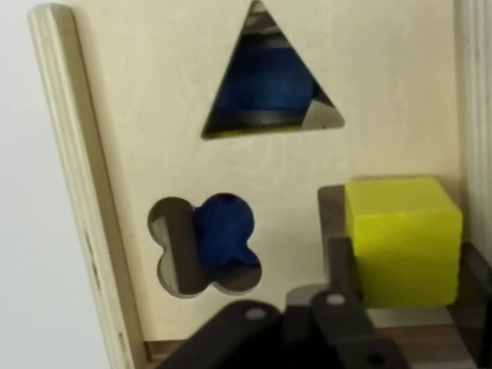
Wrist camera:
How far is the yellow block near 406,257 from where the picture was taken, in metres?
Somewhere near 0.157 metres.
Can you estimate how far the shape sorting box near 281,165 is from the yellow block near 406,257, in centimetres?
5.4 centimetres or so.
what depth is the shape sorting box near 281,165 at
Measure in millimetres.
Maybe 184 millimetres.
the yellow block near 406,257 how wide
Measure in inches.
That'd be about 1.2 inches.
